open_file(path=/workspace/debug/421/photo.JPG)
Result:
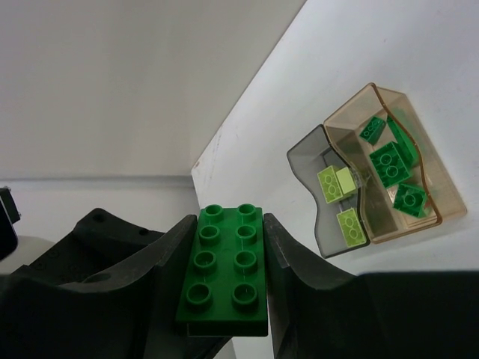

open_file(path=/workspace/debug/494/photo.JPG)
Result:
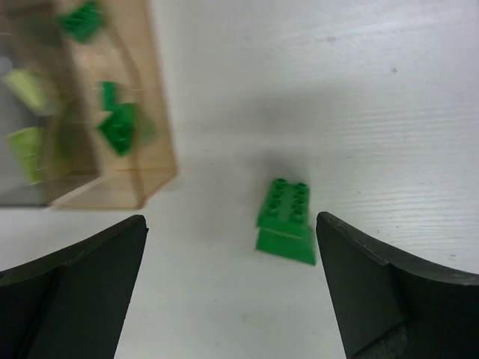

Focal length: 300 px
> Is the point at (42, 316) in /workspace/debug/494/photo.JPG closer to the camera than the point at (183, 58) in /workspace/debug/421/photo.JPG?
Yes.
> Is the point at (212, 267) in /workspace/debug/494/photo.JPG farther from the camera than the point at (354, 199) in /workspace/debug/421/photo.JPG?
No.
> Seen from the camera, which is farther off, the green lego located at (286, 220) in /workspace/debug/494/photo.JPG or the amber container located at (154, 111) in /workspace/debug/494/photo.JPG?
The amber container.
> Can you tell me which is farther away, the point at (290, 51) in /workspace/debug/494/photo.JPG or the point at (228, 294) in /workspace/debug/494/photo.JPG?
The point at (228, 294) in /workspace/debug/494/photo.JPG.
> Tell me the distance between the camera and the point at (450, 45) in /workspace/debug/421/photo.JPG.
Approx. 30.2 centimetres.
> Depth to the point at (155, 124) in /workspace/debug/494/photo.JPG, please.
Approx. 24.9 centimetres.
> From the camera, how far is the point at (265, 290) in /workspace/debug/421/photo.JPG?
Approx. 10.1 centimetres.
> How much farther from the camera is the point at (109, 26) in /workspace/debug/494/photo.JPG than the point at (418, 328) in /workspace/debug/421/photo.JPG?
20.1 centimetres.
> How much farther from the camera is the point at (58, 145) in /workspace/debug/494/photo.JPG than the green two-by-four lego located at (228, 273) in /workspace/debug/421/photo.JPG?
12.2 centimetres.
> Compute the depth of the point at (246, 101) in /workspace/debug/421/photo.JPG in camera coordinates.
Approx. 63.7 centimetres.
